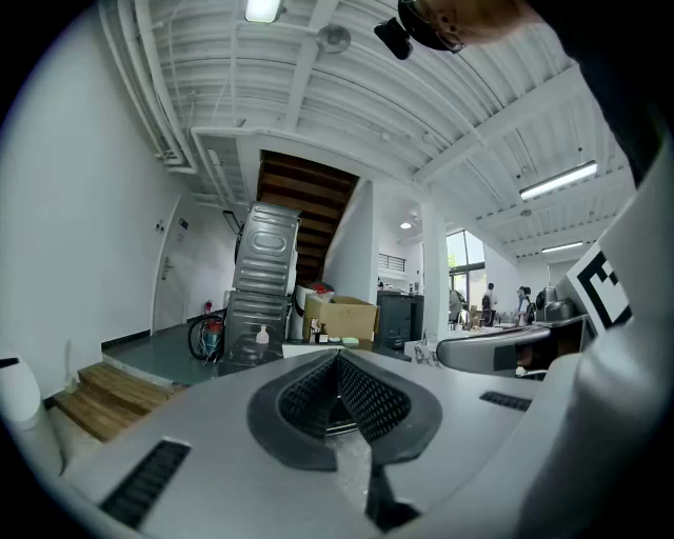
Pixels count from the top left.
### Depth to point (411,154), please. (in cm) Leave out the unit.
159

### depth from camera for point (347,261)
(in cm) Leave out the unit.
229

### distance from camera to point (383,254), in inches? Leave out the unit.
190

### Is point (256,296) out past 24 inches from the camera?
Yes.

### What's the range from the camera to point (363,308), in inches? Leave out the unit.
51

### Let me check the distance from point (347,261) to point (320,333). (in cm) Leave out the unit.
135

